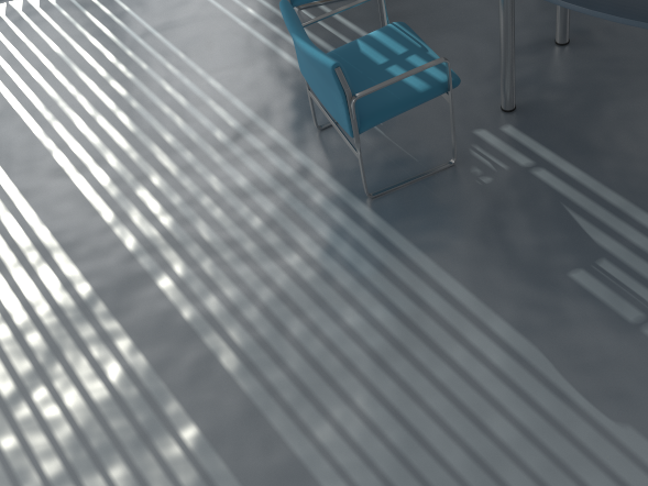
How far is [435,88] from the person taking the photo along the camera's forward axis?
147 inches

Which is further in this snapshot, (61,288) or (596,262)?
(61,288)

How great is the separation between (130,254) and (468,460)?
1.60m

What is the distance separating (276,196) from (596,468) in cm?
166

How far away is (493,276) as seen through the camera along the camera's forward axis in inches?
142

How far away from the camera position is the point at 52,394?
3523 mm

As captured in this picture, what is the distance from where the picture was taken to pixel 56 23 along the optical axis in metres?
5.16

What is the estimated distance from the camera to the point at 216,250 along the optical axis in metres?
3.88

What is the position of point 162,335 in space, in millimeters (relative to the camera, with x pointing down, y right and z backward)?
(348, -606, -3630)

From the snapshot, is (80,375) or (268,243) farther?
(268,243)

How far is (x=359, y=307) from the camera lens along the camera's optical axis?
3592 millimetres

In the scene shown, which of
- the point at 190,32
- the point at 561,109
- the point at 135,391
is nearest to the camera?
the point at 135,391

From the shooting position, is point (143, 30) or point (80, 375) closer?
point (80, 375)

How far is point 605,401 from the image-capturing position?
10.5 feet

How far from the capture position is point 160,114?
14.8ft

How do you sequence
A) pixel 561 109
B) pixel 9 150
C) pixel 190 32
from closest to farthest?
pixel 561 109, pixel 9 150, pixel 190 32

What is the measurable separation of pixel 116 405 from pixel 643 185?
2120mm

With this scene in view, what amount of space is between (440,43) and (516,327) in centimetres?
164

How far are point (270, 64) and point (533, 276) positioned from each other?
5.74ft

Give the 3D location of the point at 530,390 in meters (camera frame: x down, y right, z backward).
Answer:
(0.48, 0.67, -3.27)

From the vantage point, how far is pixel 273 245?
385cm

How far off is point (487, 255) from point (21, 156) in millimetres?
2209

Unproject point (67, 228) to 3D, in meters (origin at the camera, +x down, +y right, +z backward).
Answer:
(-0.06, -1.09, -4.09)
